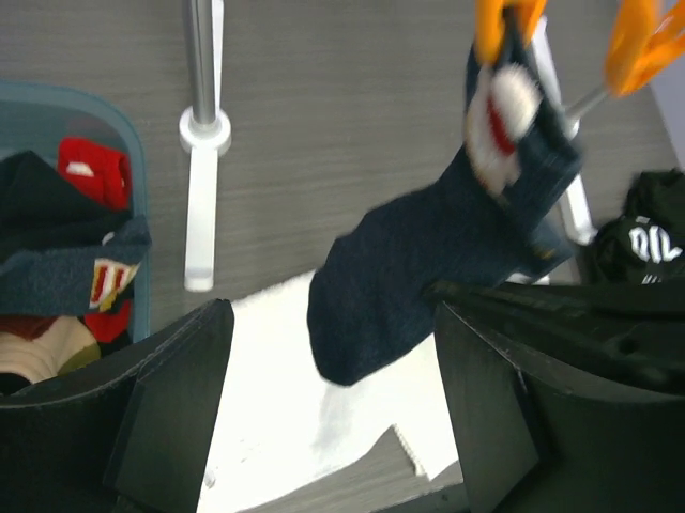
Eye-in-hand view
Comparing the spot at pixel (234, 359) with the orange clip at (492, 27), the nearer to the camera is the orange clip at (492, 27).
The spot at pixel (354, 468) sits 18 inches from the camera.
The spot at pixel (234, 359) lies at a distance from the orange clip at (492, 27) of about 15 inches.
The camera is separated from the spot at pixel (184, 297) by 18 inches.
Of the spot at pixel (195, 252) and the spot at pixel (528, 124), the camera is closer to the spot at pixel (528, 124).
